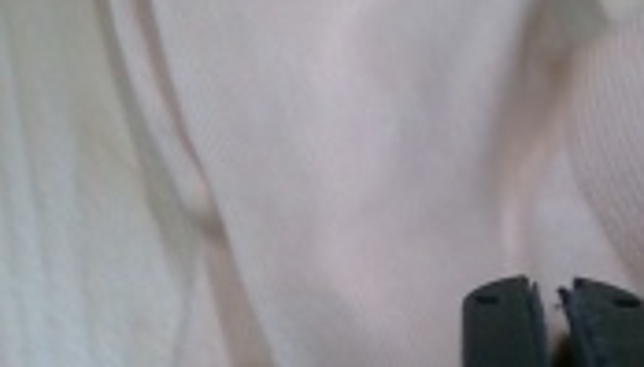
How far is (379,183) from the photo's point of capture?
12.6cm

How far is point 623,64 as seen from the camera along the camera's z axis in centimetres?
12.4

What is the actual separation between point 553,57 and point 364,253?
0.050m

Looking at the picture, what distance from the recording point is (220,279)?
0.465 ft

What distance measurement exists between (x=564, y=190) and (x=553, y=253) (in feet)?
0.036

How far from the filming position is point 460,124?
0.125 m

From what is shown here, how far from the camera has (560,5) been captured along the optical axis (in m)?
0.146

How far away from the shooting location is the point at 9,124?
164 millimetres

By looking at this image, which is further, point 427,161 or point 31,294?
point 31,294

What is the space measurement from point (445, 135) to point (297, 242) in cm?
2.8

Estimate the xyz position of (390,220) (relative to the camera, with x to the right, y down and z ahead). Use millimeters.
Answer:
(10, 6, 121)

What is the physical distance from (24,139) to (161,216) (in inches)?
1.24

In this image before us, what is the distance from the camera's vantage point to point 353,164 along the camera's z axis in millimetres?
130

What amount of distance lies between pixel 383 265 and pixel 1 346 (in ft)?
0.223

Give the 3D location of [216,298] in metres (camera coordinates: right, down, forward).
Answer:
(-0.017, 0.020, 0.141)

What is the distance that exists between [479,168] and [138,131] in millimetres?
68

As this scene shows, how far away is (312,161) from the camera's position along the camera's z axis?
0.132 metres

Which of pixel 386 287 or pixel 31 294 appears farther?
pixel 31 294

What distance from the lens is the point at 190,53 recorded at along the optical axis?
0.488ft

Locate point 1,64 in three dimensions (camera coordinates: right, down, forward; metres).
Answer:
(-0.060, -0.022, 0.171)

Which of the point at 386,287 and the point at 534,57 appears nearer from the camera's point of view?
the point at 386,287
